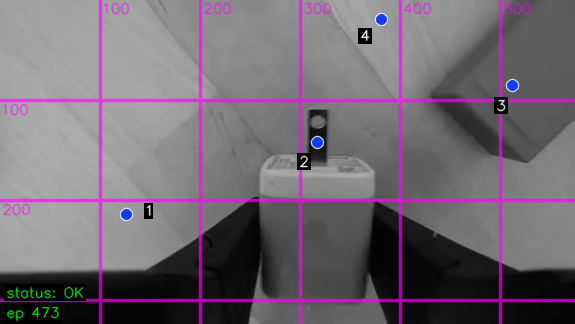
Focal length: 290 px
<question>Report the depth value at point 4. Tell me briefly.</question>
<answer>Its depth is about 9.8 cm.</answer>
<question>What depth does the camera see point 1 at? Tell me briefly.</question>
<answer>11.1 cm, roughly.</answer>
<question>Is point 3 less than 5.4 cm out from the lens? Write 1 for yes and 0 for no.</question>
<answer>0</answer>
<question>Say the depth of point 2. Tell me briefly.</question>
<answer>I'd say 9.0 cm.</answer>
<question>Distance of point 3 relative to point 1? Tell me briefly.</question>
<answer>I get 13.8 cm.</answer>
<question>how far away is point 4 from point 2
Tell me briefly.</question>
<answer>~4.8 cm</answer>
